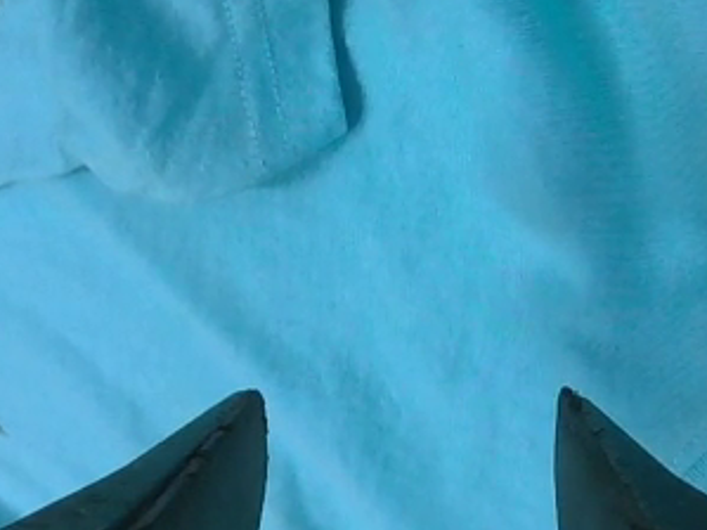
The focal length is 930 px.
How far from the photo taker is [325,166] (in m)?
0.207

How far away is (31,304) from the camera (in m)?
0.268

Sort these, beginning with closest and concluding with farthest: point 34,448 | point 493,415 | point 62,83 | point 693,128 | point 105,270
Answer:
point 693,128 < point 62,83 < point 493,415 < point 105,270 < point 34,448

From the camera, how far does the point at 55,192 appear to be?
0.814 ft

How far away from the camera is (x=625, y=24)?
0.165 metres

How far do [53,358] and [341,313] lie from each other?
0.099 meters

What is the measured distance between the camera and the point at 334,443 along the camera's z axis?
0.229 m

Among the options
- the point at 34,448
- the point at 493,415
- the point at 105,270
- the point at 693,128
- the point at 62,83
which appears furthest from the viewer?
the point at 34,448

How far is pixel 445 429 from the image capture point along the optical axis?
0.215 m

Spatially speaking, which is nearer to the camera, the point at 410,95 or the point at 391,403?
the point at 410,95

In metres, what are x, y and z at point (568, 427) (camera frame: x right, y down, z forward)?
(0.030, 0.023, 0.127)

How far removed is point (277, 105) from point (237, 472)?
9.0 cm

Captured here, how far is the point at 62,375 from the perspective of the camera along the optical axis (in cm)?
27.2

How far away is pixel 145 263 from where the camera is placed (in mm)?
242

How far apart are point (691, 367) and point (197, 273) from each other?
0.120 metres

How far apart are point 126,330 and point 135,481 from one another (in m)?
0.153

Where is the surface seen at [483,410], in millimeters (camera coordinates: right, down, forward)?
(30, 33, 210)

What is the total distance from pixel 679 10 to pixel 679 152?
26mm

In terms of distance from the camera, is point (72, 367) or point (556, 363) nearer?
point (556, 363)

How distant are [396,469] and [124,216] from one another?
0.093 meters

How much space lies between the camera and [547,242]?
0.189 meters

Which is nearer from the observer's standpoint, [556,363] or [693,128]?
[693,128]

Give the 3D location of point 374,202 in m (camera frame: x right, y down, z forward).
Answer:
(0.005, -0.014, 0.205)
